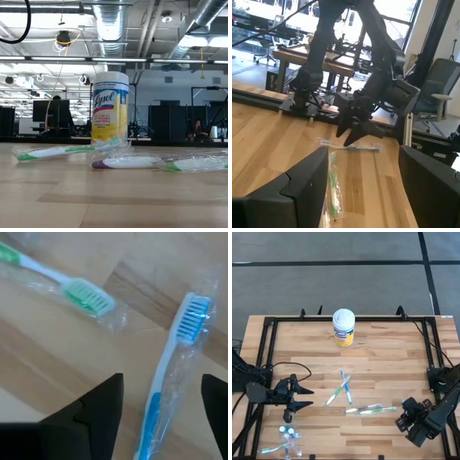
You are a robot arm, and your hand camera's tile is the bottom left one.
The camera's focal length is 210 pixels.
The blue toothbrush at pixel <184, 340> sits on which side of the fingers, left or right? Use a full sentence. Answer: To line up with the blue toothbrush at pixel <184, 340>, the gripper must shift right.
